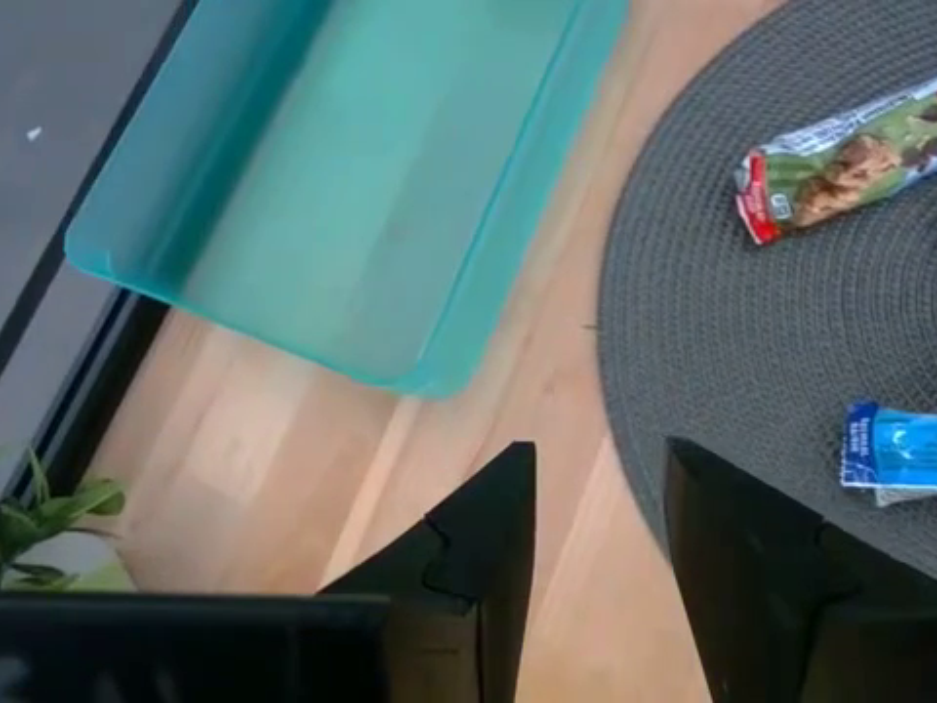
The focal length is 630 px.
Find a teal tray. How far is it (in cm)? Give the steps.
Location: (313, 204)
Edge pixels: (167, 57), (540, 212)
Span in pixels = √((540 − 167)² + (212 − 57)²) = 404 px
True span ≈ 19.7 cm
Distance from the camera = focal length × true span / span in pixels = 630 × 19.7 / 404 = 30.7 cm
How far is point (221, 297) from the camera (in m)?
0.329
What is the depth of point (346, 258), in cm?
32.0
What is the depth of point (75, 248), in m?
0.280
